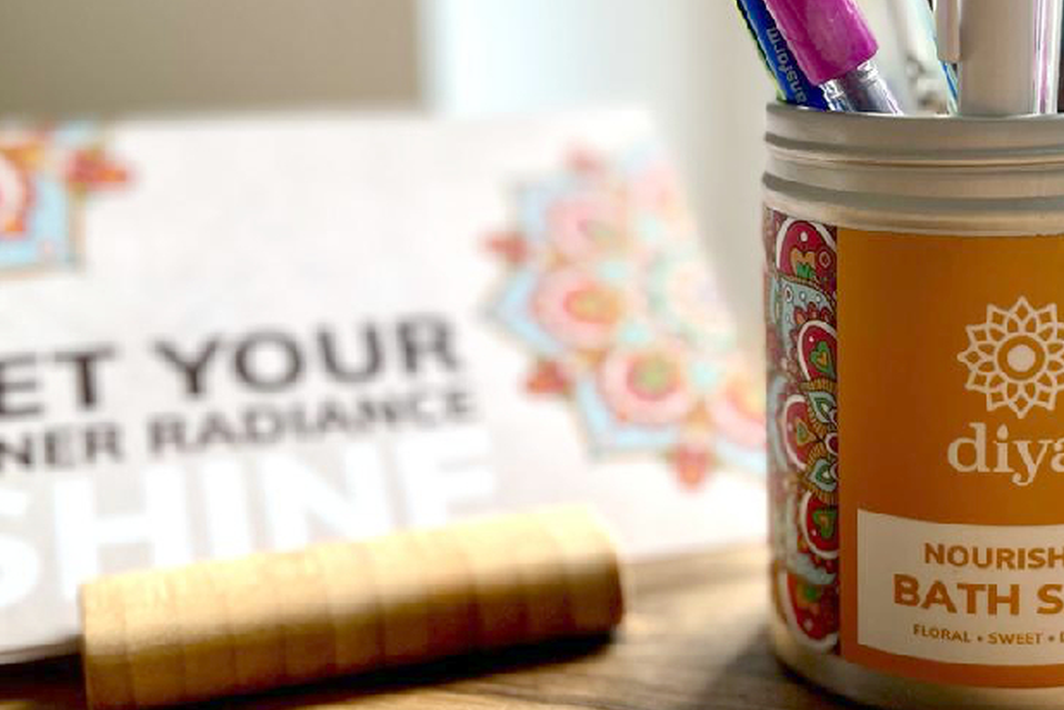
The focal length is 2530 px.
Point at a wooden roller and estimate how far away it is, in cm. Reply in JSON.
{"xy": [343, 609], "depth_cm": 47.7}
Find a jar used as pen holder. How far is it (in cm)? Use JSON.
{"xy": [990, 405], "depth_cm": 43.4}
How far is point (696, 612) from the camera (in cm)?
51.3
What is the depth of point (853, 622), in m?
0.452
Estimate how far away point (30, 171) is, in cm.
62.3
